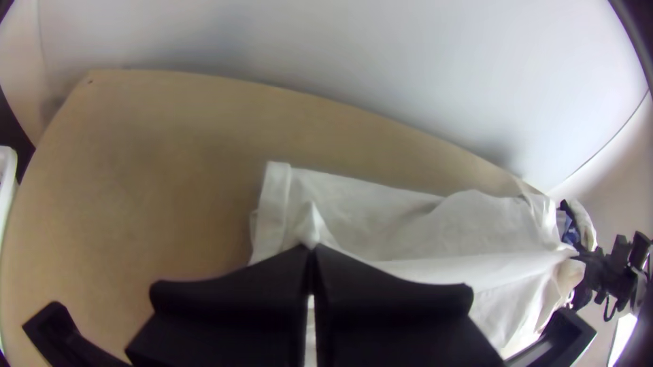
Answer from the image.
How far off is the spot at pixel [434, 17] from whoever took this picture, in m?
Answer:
0.238 metres
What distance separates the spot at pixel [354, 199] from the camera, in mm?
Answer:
191 millimetres
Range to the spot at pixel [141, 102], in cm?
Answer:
19.3 centimetres
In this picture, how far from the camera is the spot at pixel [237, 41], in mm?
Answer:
293 millimetres
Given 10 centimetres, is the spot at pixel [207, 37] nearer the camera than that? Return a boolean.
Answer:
False
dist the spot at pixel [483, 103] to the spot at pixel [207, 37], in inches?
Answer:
20.8 inches
